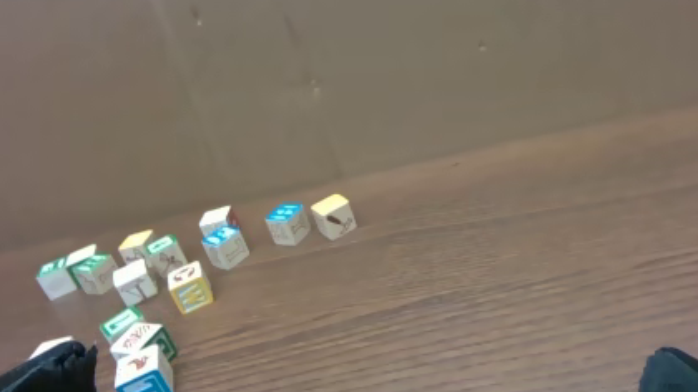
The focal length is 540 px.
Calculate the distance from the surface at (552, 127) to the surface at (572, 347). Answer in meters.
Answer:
approximately 0.329 meters
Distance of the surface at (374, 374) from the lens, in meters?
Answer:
approximately 0.356 meters
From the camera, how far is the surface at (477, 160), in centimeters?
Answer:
approximately 58.5 centimeters
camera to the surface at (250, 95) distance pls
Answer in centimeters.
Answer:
approximately 63.3 centimeters
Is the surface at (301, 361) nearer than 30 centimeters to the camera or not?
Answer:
no
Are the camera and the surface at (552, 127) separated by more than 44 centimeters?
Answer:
yes
